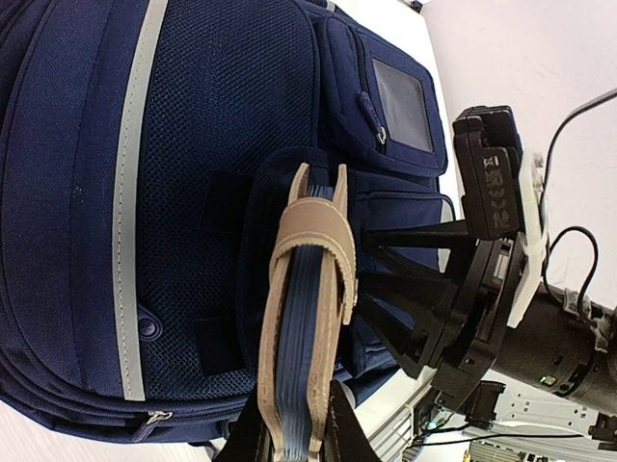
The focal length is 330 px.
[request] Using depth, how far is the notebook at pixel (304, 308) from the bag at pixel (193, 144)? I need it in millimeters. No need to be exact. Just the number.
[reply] 95
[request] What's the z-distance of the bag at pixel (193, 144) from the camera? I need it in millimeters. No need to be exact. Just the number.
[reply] 136
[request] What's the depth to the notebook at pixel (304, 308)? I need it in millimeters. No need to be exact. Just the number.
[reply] 76
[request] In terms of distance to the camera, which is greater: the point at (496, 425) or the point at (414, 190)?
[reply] point at (496, 425)
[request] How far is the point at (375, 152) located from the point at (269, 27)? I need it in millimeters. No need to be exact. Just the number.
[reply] 106
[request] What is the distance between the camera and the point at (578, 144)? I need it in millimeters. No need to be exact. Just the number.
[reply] 435
